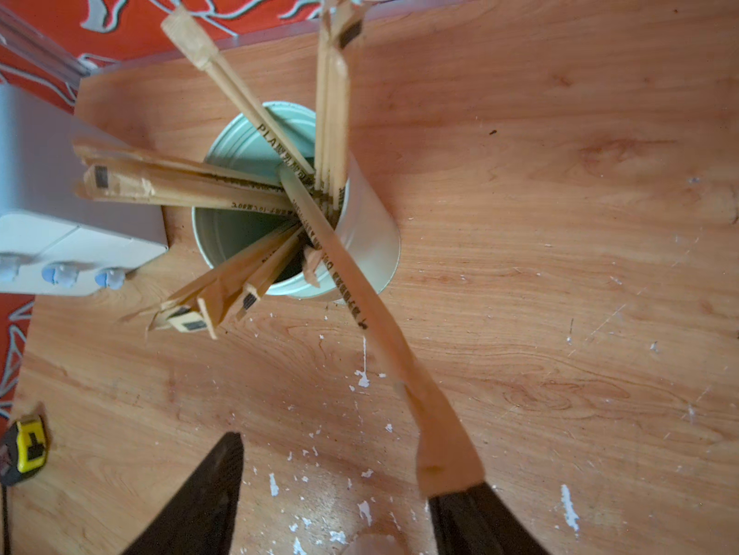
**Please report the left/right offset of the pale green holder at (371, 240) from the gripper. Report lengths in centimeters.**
right: 2.3 centimeters

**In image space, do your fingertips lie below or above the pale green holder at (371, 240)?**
below

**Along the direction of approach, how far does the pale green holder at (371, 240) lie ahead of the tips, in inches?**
5.3 inches

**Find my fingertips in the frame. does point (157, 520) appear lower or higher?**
lower

